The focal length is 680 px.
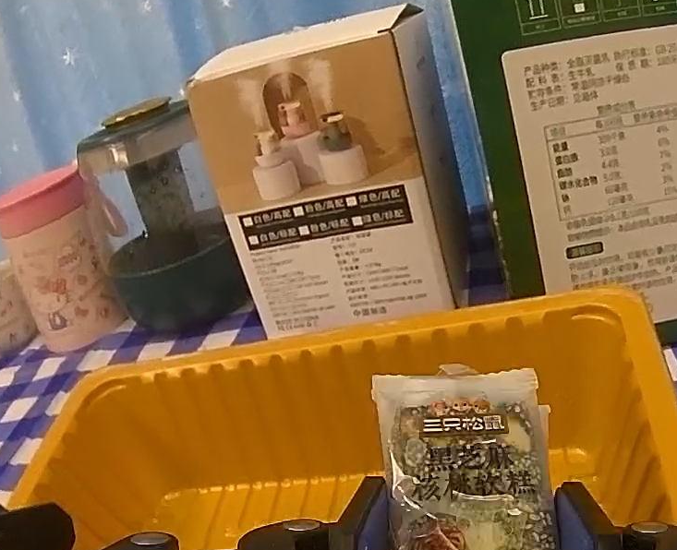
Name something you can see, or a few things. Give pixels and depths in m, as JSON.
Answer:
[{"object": "tray", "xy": [335, 338], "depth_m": 0.295}]

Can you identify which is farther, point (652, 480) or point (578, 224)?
point (578, 224)

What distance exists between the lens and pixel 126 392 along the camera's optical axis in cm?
32.8

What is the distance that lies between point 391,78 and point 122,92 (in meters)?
0.553

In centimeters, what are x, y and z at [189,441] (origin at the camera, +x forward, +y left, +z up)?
(32.8, 7.5, -7.9)

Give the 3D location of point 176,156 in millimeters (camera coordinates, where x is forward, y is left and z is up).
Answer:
(497, 120, 87)

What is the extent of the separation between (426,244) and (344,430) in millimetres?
149

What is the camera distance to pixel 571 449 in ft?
0.915

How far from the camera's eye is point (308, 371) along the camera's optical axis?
29.9 centimetres

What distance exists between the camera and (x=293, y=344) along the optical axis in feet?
0.991

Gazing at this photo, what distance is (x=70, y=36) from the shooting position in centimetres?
81.3

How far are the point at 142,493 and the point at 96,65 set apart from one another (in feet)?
2.137

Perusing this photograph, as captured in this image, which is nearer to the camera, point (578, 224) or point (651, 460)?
point (651, 460)

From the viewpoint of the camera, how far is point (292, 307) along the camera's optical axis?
45.7 cm

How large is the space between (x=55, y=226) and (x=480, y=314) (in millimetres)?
389

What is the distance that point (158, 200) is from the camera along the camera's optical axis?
513mm

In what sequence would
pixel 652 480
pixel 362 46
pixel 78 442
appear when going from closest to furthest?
pixel 652 480
pixel 78 442
pixel 362 46

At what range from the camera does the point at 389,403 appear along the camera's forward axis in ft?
0.483
